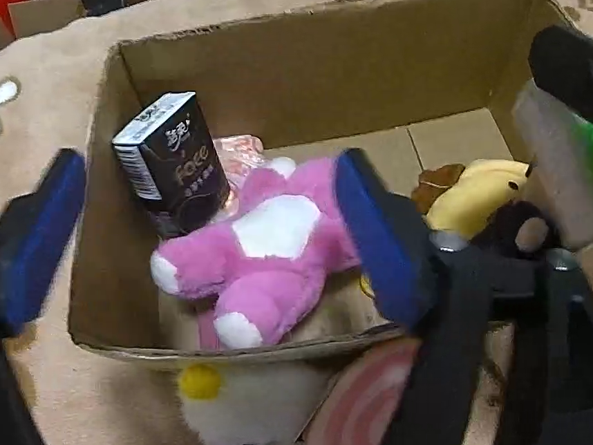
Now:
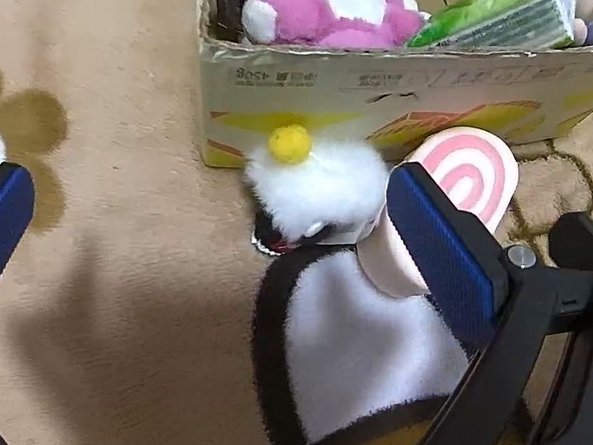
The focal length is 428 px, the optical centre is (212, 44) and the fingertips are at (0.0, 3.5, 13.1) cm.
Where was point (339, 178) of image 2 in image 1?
[254, 408]
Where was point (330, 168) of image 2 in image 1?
[247, 397]
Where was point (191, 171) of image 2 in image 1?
[141, 376]
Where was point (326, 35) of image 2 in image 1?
[232, 281]
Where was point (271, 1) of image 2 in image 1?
[171, 257]
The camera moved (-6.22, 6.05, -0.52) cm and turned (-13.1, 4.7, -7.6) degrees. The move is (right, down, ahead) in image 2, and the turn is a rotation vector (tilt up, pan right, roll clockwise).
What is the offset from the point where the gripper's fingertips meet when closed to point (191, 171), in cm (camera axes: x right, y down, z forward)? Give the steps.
Match in image 1: (141, 376)
Lens distortion: too large to triangulate
Estimated depth ~ 20.9 cm
Right of the camera ~ -1.0 cm
Down from the camera ~ 6.4 cm
From the fingertips = (right, down, depth) - fingertips = (-1.0, 6.4, 20.9) - (0.0, 3.5, 13.1) = (-1.0, 2.9, 7.8) cm
If I closed now, would that point be between the fingertips? no
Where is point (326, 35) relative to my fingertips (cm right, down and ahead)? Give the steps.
Match in image 1: (232, 281)
Lens distortion: noticeable, but triangulation still works here
Without the rotation = (232, 281) rotated by (13.1, -4.7, 7.6) degrees = (174, 165)
Disparity in x = 174 - 326 = -152 px
Pixels from centre = 174 - 212 = -38 px
Depth = (focal length * move right - pixels from centre * move ahead) / disparity = (428 * (-6.22) - (-38) * (-0.52)) / (-152) = (-2662.16 - 19.76) / (-152) = -2681.92 / (-152) = 17.6 cm
Right of the camera = (x - centre x) * depth / focal length = (326 - 212) * 17.6 / 428 = 4.7 cm
Down from the camera = (y - centre y) * depth / focal length = (35 - 44) * 17.6 / 428 = -0.4 cm
From the fingertips = (right, down, depth) - fingertips = (4.7, -0.4, 17.6) - (0.0, 3.5, 13.1) = (4.7, -3.9, 4.5) cm
If I closed now, would that point be between the fingertips? no
